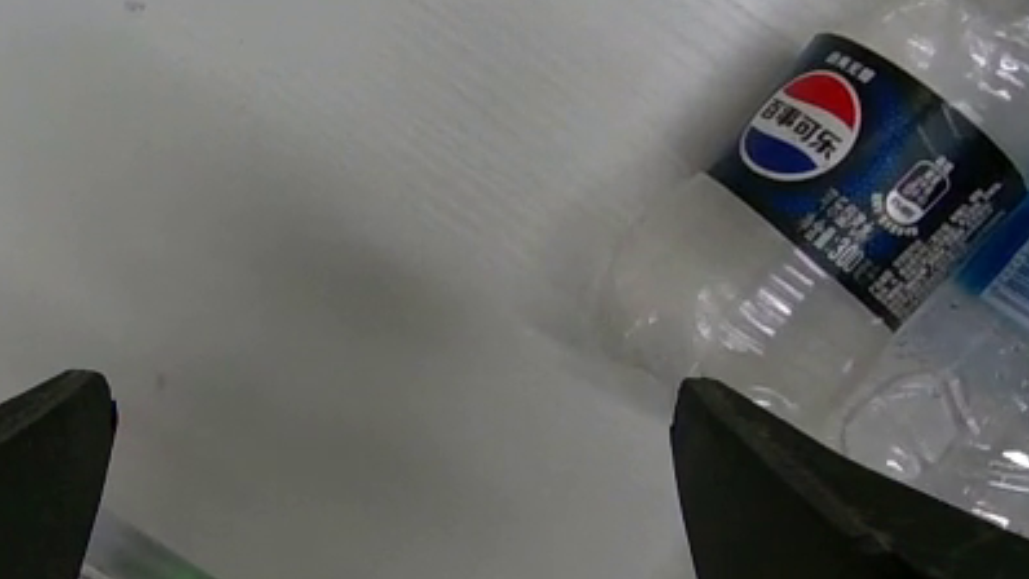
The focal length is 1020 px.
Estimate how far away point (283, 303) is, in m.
0.28
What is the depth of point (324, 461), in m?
0.29
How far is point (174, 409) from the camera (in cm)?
29.5
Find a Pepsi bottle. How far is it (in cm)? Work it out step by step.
Location: (911, 130)
Edges: (828, 27), (1019, 201)
Size in the image = √((1019 − 828)² + (201 − 27)²) = 258 px
Real size ≈ 5.4 cm
Depth = focal length × real size ÷ size in the image = 1020 × 5.4 ÷ 258 = 21.3 cm
